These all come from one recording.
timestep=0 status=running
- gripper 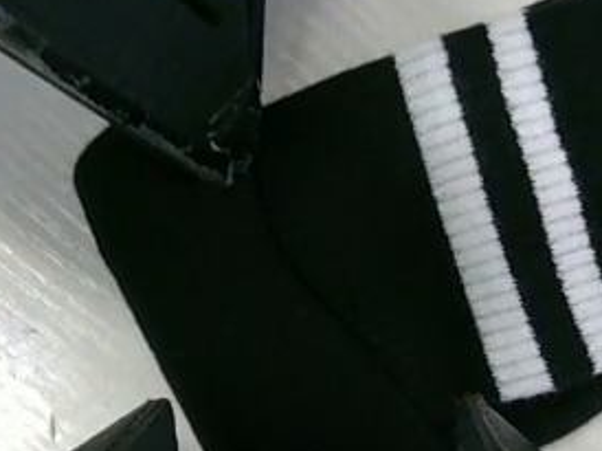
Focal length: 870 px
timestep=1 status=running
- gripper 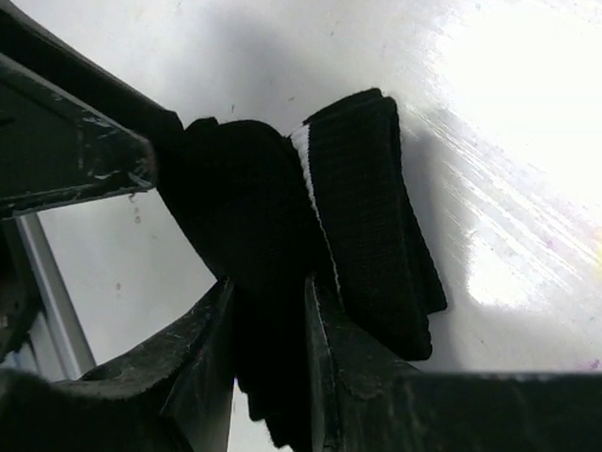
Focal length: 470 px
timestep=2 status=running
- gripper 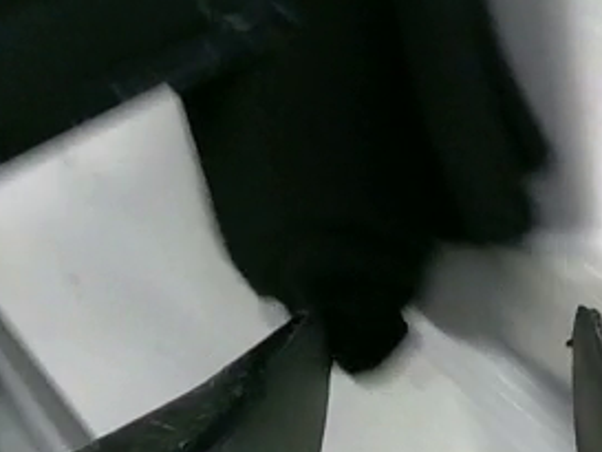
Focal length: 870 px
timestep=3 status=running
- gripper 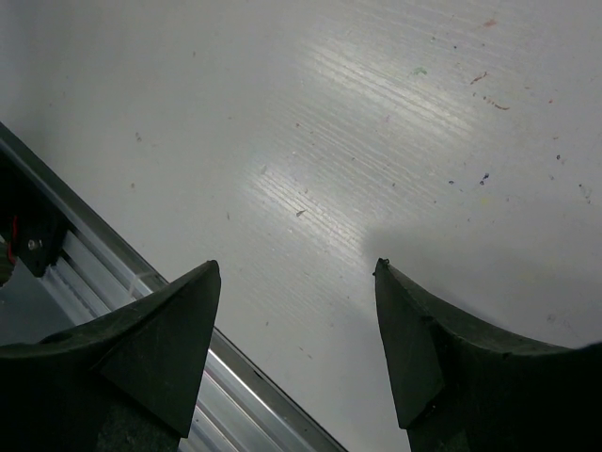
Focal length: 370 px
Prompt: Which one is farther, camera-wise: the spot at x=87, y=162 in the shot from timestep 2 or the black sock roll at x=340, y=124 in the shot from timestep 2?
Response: I think the spot at x=87, y=162 in the shot from timestep 2.

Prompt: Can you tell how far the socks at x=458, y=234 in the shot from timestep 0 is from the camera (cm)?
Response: It's about 17.2 centimetres away.

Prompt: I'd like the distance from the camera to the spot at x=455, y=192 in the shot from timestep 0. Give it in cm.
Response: Approximately 17.2 centimetres.

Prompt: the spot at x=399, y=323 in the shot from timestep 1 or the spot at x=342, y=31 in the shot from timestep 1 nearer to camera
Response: The spot at x=399, y=323 in the shot from timestep 1, by the look of it.

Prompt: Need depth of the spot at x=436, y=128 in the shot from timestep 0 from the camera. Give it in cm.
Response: 17.4 centimetres, roughly.

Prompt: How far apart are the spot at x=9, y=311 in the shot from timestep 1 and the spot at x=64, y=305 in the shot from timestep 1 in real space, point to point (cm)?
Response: 6.0 centimetres or so.

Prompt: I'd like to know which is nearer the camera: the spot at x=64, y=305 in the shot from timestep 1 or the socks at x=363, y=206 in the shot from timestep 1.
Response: Closer: the socks at x=363, y=206 in the shot from timestep 1

